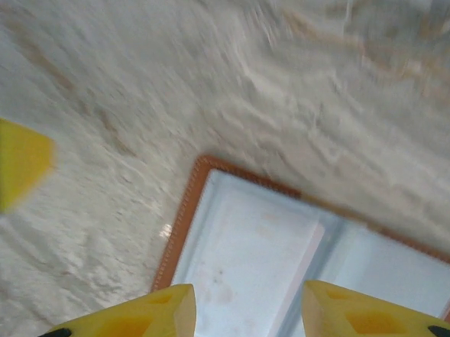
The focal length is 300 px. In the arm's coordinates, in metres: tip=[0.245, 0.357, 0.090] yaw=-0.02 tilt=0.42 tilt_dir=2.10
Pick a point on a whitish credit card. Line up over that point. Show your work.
Whitish credit card: at (253, 249)
Where the gripper would land: (274, 243)
Error right in the image: about -0.011 m
Error up in the image: about -0.004 m
Image right, in the arm's axes = (cos(yaw), sin(yaw)) = (cos(-0.02), sin(-0.02)) = (1.000, -0.020)
Image up, in the arm's axes = (-sin(yaw), cos(yaw)) = (0.020, 1.000)
Move = error right * image right + error up * image up = -0.011 * (1.000, -0.020) + (-0.004) * (0.020, 1.000) = (-0.011, -0.004) m
Goal = tip + move = (0.245, 0.357) + (-0.011, -0.004) = (0.234, 0.353) m
Distance to move = sqrt((-0.011)^2 + (-0.004)^2) = 0.012 m
Lined up to begin with (within 0.02 m)? 0.012 < 0.02, so yes
